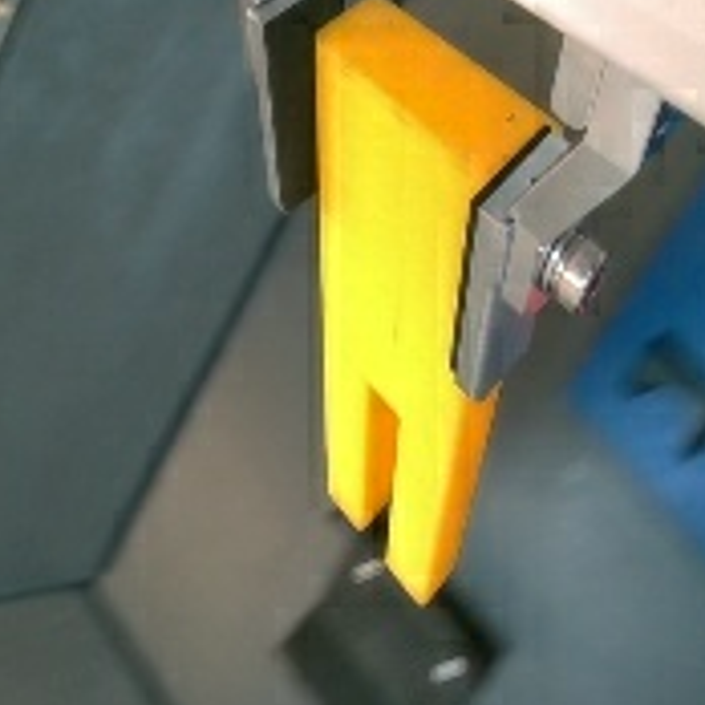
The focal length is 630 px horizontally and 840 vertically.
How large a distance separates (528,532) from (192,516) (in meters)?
0.273

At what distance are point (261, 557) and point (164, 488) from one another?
10.3 centimetres

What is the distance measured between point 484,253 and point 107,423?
47.0 centimetres

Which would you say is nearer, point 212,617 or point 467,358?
point 467,358

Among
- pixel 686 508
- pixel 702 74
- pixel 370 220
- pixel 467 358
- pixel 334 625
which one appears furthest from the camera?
pixel 334 625

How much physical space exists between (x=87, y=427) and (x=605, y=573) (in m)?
0.402

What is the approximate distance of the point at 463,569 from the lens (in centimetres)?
43.7

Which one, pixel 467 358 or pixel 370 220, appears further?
pixel 370 220

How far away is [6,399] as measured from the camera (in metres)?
0.498

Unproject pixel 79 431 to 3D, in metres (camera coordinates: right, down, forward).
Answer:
(-0.223, 0.049, 0.516)

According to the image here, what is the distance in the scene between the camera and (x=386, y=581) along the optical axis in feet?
1.472

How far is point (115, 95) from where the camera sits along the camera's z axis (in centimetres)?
45.8

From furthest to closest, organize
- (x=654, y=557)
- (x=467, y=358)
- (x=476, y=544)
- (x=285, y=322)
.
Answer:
(x=285, y=322)
(x=476, y=544)
(x=654, y=557)
(x=467, y=358)

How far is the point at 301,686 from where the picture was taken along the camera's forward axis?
1.435 feet

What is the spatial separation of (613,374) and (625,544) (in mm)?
93

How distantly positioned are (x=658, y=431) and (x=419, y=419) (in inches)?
9.38

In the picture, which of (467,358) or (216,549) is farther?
(216,549)

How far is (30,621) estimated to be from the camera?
539 millimetres

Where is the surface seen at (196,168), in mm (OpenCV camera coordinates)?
(-118, -104, 482)

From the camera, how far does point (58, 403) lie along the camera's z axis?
50.6 centimetres

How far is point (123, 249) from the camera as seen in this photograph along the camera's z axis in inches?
19.14

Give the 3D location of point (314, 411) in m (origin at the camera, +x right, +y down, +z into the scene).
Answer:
(-0.029, 0.034, 0.489)

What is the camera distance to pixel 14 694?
1.668 feet
